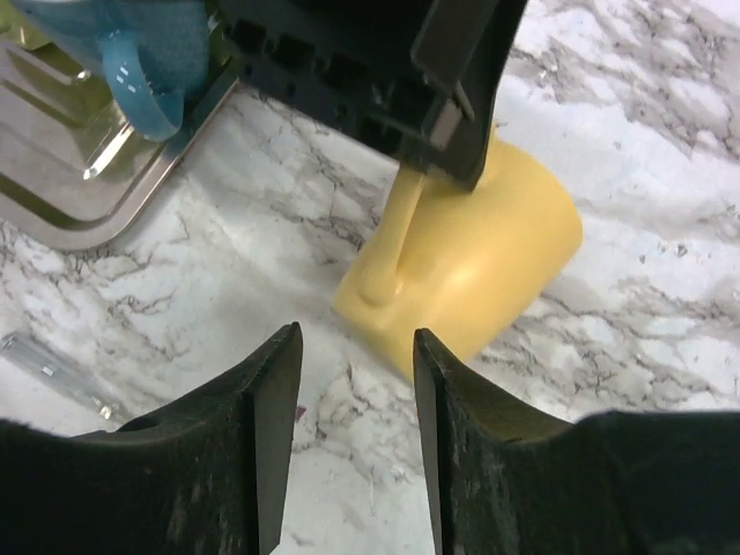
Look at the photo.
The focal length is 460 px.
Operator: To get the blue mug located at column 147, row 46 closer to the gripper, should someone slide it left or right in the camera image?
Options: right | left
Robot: right
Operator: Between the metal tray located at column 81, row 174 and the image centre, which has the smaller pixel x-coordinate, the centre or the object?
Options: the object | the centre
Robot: the object
